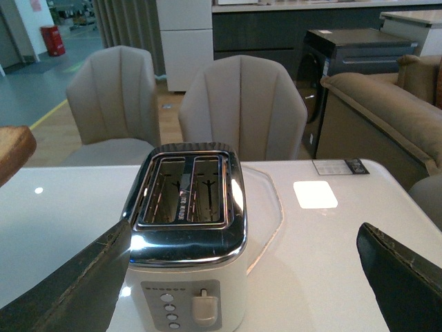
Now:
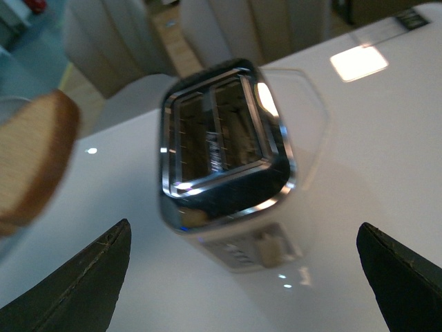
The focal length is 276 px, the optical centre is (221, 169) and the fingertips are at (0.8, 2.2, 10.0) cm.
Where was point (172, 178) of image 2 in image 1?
[136, 216]
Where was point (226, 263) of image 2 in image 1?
[154, 319]
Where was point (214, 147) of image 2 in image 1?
[183, 201]
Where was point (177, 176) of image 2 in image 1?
[141, 215]
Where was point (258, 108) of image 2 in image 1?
[227, 184]
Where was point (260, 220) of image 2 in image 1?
[204, 272]
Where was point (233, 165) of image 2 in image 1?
[194, 221]
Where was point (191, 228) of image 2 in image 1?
[139, 262]
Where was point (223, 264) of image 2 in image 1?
[150, 321]
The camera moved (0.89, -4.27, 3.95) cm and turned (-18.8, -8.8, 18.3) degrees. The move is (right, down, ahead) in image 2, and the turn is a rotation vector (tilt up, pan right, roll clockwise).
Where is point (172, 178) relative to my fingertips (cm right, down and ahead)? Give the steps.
Same point in image 1: (136, 216)
Lens distortion: small
Without the rotation = (136, 216) rotated by (18.8, 8.8, -18.3) degrees = (185, 143)
Shift in y = 143 - 178 = -35 px
Pixels from centre = 143 - 169 = -26 px
Depth = (focal length * move down - pixels from centre * move ahead) / shift = (276 * (-4.27) - (-26) * 3.95) / (-35) = (-1178.52 - (-102.7)) / (-35) = -1075.82 / (-35) = 30.7 cm
Right of the camera = (x - centre x) * depth / focal length = (172 - 221) * 30.7 / 276 = -5.5 cm
Down from the camera = (y - centre y) * depth / focal length = (178 - 169) * 30.7 / 276 = 1.0 cm
From the fingertips = (right, down, depth) - fingertips = (-5.5, 1.0, 30.7) - (0.8, 2.2, 10.0) = (-6.3, -1.2, 20.7) cm
Is that point where the fingertips would close? no
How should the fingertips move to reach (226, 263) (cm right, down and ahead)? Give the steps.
Same point in image 1: (154, 319)
Lens distortion: small
Without the rotation = (154, 319) rotated by (18.8, 8.8, -18.3) degrees = (233, 221)
Shift in y = 221 - 263 = -42 px
Pixels from centre = 221 - 169 = 52 px
Depth = (focal length * move down - pixels from centre * move ahead) / shift = (276 * (-4.27) - 52 * 3.95) / (-42) = (-1178.52 - 205.4) / (-42) = -1383.92 / (-42) = 33.0 cm
Right of the camera = (x - centre x) * depth / focal length = (226 - 221) * 33.0 / 276 = 0.6 cm
Down from the camera = (y - centre y) * depth / focal length = (263 - 169) * 33.0 / 276 = 11.2 cm
From the fingertips = (right, down, depth) - fingertips = (0.6, 11.2, 33.0) - (0.8, 2.2, 10.0) = (-0.2, 9.0, 23.0) cm
Is that point where the fingertips would close? no
